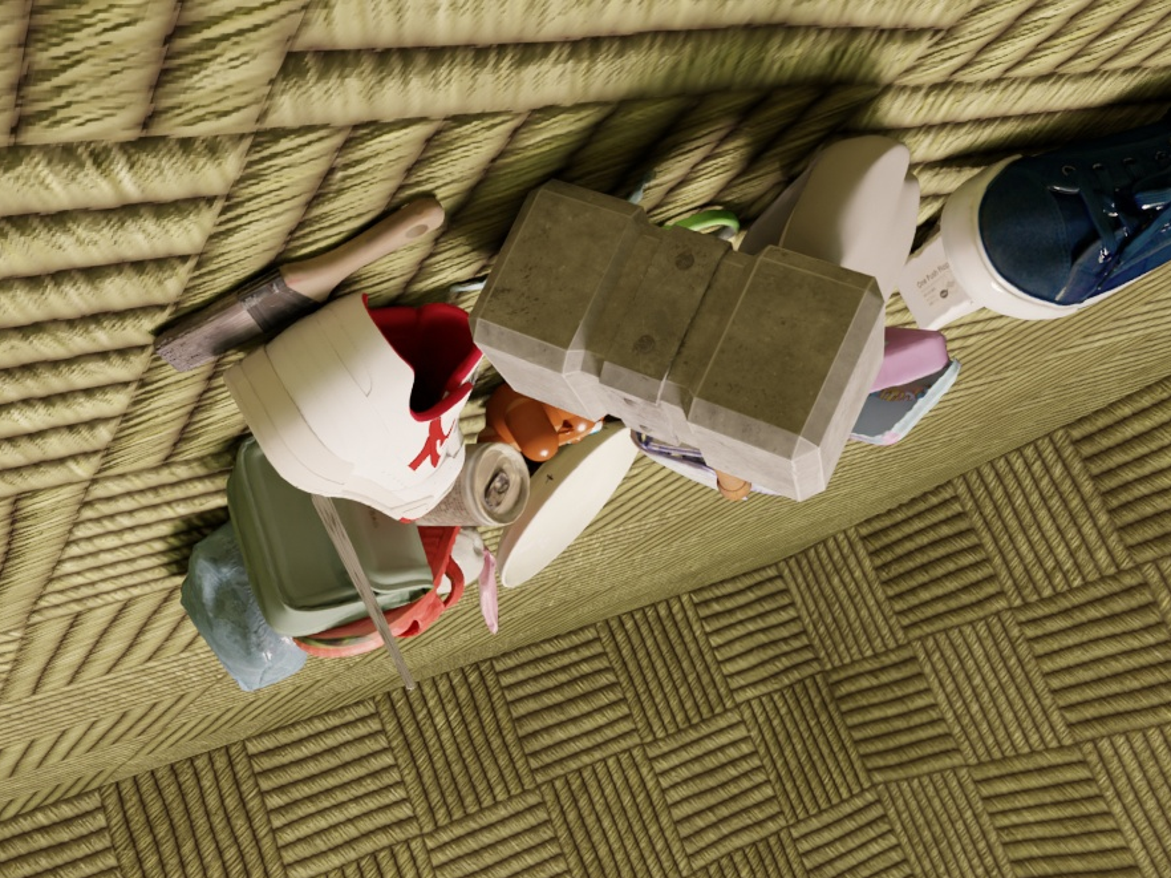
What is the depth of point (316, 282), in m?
0.539
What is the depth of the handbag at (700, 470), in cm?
105.1
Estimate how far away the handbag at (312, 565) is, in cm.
75.3
